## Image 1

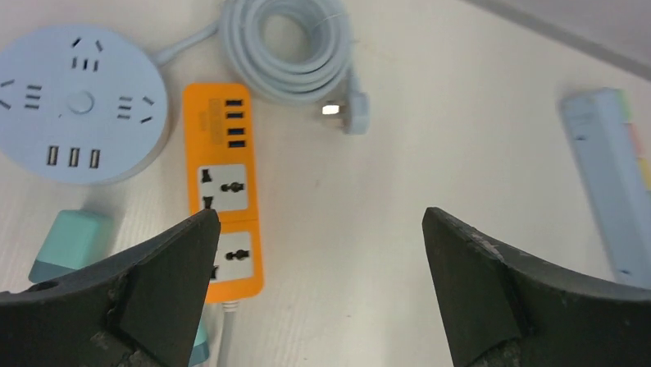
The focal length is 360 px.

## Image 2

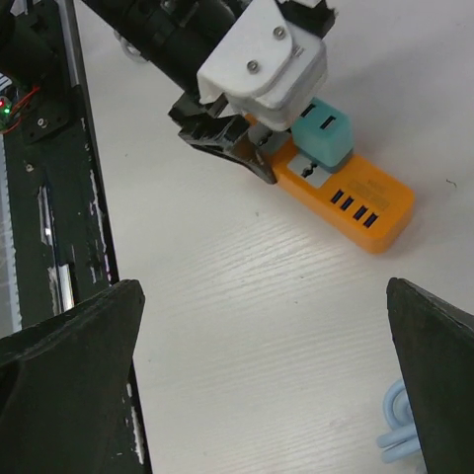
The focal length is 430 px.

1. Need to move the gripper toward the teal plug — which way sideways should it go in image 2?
right
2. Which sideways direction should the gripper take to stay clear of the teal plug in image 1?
right
